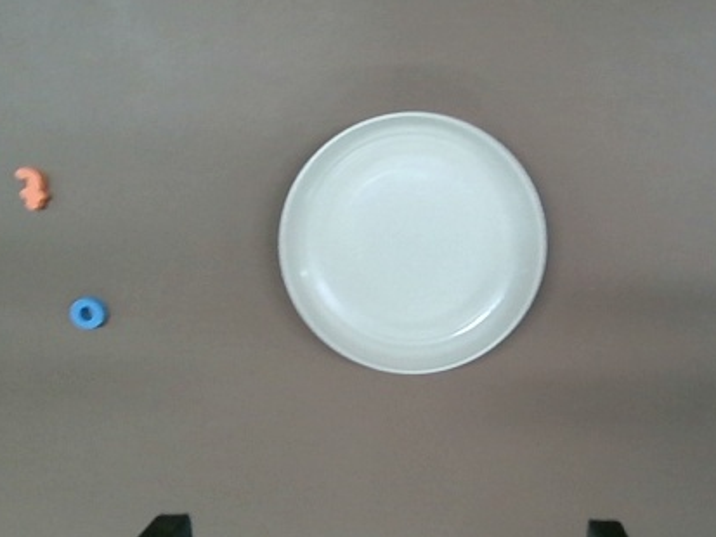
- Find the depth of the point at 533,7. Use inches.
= 19.2
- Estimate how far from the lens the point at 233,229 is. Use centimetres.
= 54.1
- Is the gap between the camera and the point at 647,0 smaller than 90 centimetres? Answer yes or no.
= Yes
